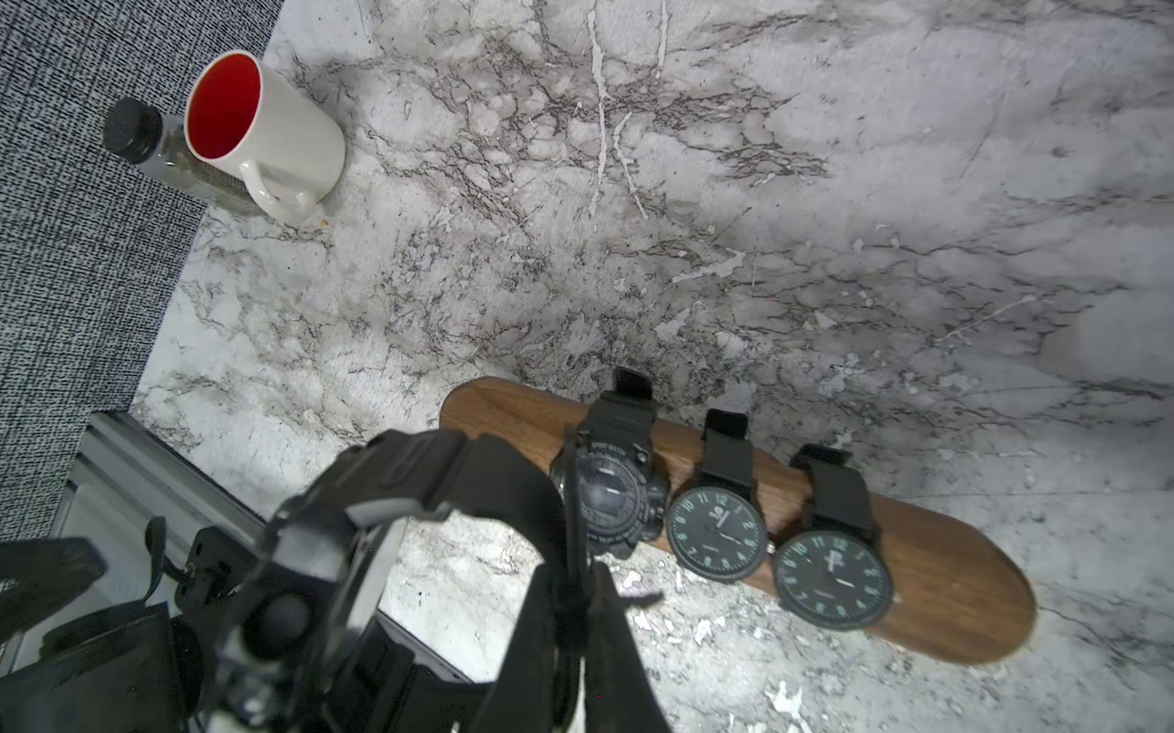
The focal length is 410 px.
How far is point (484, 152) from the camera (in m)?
0.342
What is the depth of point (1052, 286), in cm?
22.4
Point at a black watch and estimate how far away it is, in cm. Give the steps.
Location: (621, 484)
Endpoints: (575, 470), (652, 458)
Size in pixels = sqrt((652 - 575)^2 + (470 - 458)^2) = 78 px
Real size ≈ 3.4 cm
Depth = focal length * real size / size in pixels = 410 * 3.4 / 78 = 17.9 cm
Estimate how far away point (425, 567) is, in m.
0.309
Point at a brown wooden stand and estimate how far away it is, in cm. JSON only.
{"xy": [960, 614], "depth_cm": 15.4}
